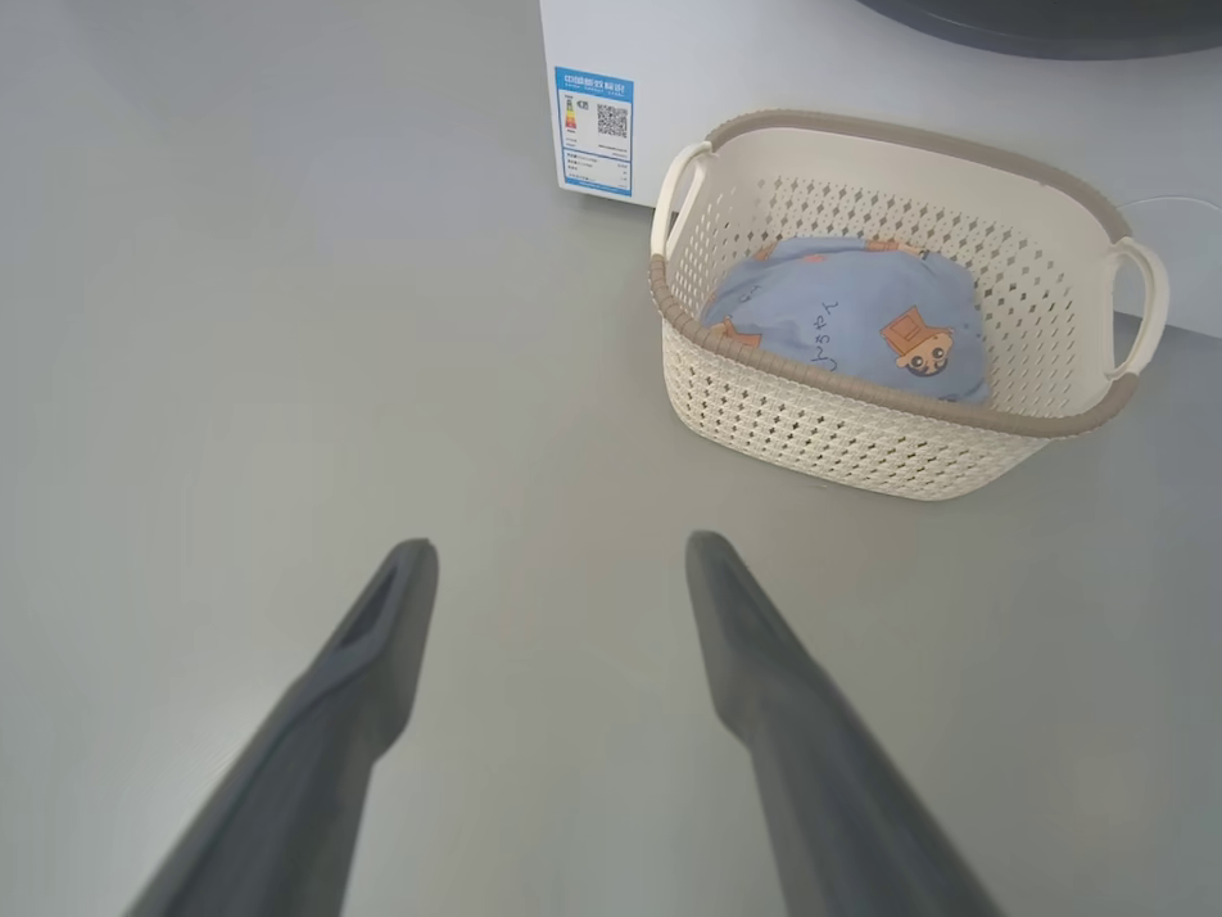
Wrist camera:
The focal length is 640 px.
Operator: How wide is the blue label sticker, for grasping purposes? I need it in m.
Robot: roughly 0.064 m
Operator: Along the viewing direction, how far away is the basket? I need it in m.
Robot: roughly 0.387 m
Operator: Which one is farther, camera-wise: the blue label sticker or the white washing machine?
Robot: the blue label sticker
